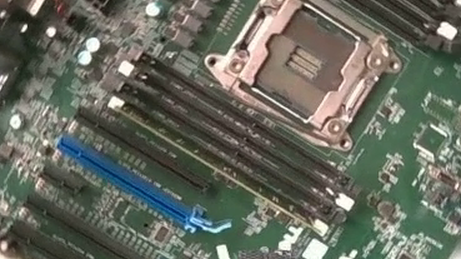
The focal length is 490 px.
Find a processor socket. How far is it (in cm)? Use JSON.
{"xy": [302, 63], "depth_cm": 29.7}
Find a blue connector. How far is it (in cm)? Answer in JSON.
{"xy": [89, 158], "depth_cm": 29.1}
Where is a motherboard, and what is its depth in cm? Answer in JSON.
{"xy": [244, 85], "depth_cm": 29.7}
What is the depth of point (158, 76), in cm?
29.6
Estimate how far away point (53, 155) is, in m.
0.300
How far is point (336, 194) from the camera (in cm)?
29.2
